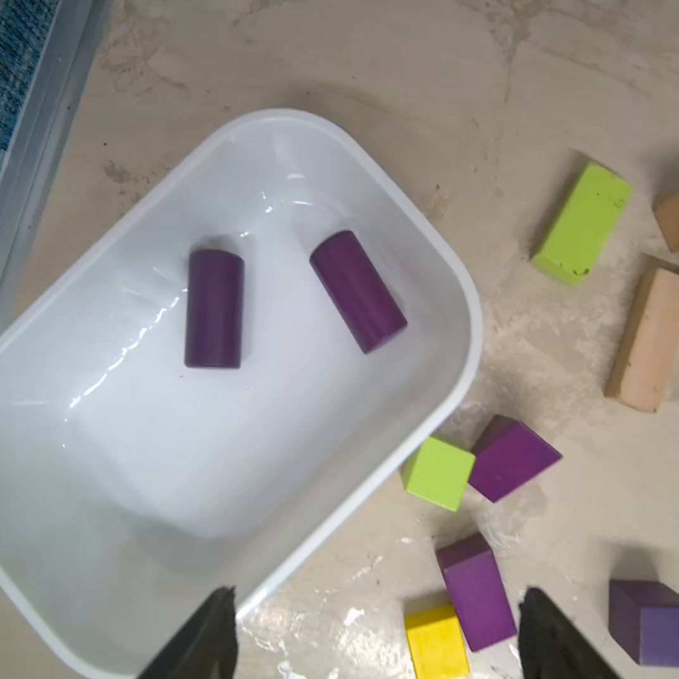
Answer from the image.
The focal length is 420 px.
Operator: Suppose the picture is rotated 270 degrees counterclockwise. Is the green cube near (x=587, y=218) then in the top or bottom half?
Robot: Bottom.
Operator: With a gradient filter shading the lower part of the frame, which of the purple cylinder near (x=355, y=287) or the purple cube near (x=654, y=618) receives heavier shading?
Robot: The purple cube.
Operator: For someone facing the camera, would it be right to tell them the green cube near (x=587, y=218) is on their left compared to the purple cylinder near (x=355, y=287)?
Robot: Yes.
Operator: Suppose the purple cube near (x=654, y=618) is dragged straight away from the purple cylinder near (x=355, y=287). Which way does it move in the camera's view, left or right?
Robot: Right.
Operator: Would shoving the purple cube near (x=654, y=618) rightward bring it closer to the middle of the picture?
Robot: No.
